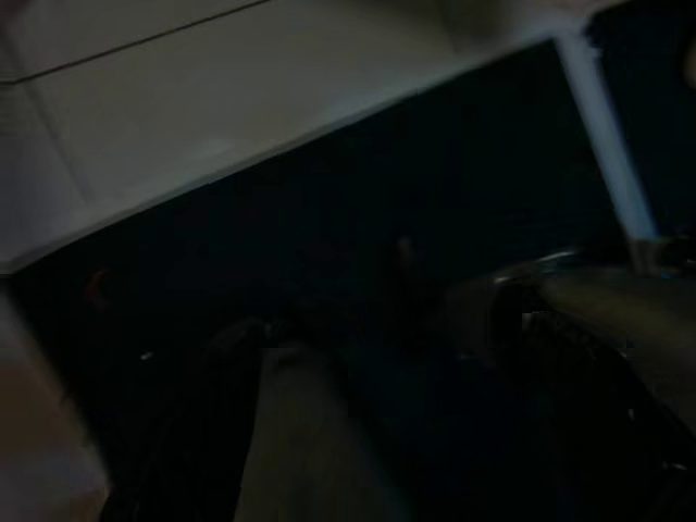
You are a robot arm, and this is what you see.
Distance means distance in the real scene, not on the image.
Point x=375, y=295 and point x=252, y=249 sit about nineteen centimetres from each other.
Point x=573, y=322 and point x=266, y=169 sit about fifty-six centimetres from each other.
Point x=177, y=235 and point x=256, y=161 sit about fifteen centimetres from each other.
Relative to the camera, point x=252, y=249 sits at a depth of sixty-two centimetres.
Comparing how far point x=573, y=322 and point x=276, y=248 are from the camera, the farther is point x=276, y=248.
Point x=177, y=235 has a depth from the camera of sixty centimetres.
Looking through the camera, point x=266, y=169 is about sixty-one centimetres away.
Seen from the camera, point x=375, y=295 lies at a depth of sixty-six centimetres.
